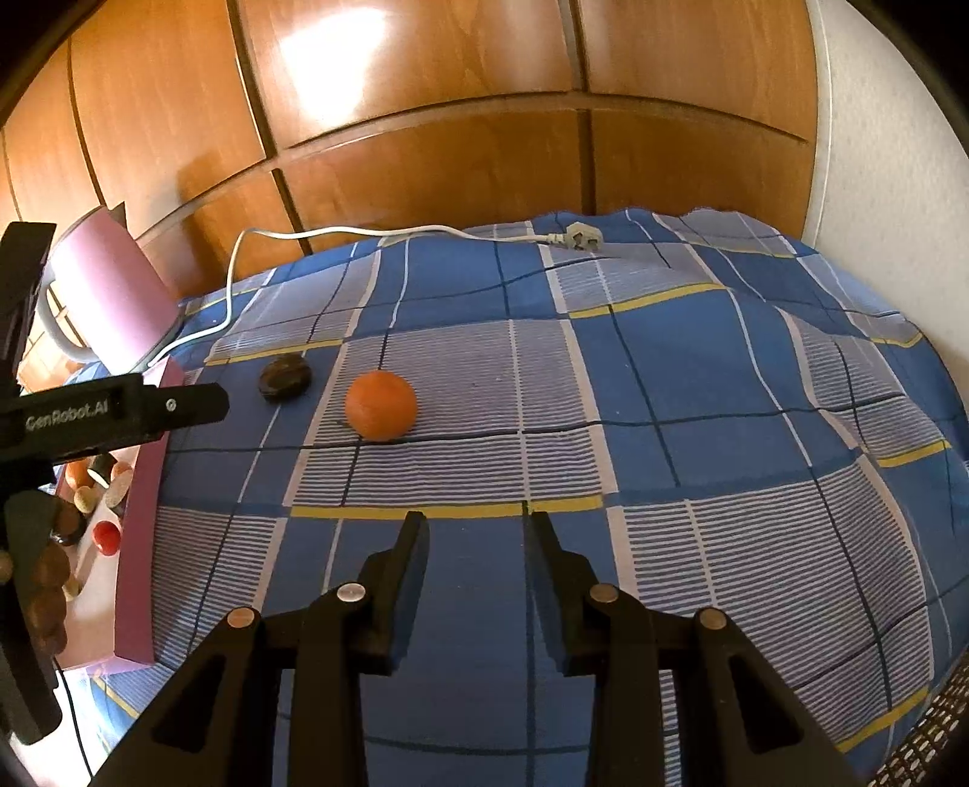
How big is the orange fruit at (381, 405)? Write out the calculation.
Actual size ≈ 4.1 cm
Edges: (344, 405), (417, 405)
Apparent size = 417 − 344 = 73 px
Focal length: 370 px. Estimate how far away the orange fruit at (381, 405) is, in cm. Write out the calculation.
Depth = focal length × actual size / apparent size = 370 × 4.1 / 73 = 20.8 cm
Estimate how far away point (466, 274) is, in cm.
31.4
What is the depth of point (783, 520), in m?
0.136
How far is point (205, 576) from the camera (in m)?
0.158
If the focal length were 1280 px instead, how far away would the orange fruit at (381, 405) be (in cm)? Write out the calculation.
Depth = focal length × actual size / apparent size = 1280 × 4.1 / 73 = 71.9 cm
